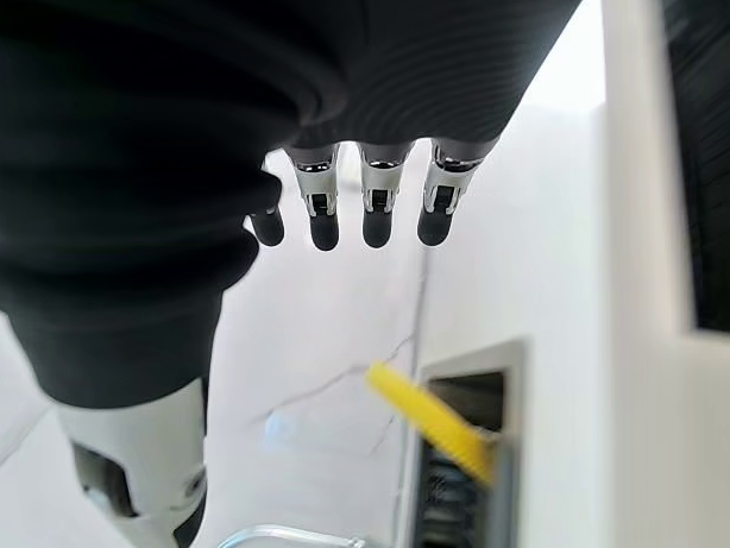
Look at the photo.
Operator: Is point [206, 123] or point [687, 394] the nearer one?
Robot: point [206, 123]
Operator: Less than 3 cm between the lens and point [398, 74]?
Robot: no
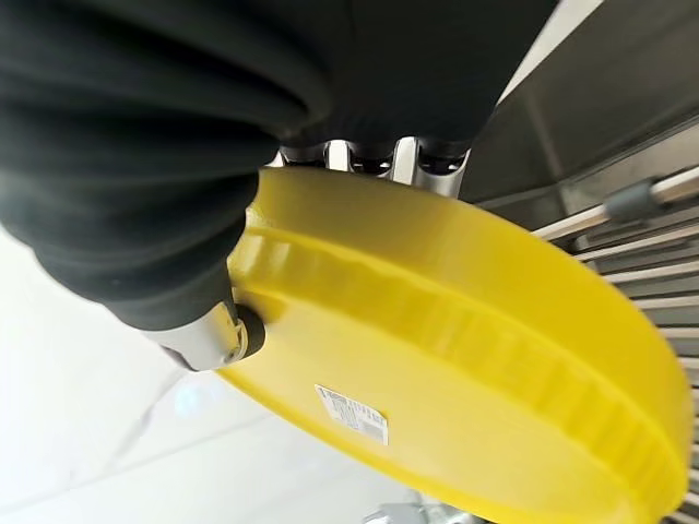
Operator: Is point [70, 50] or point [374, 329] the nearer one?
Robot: point [70, 50]
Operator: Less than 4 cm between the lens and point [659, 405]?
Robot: no
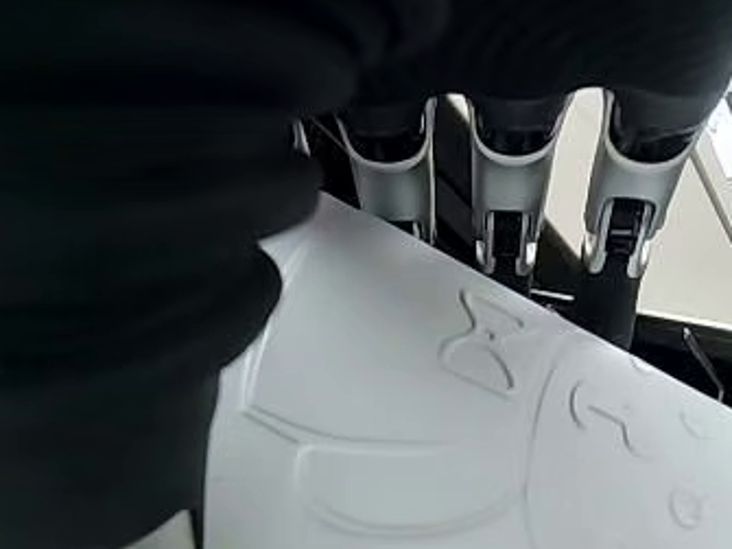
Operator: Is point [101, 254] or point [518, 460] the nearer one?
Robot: point [101, 254]
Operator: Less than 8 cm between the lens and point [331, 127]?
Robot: no
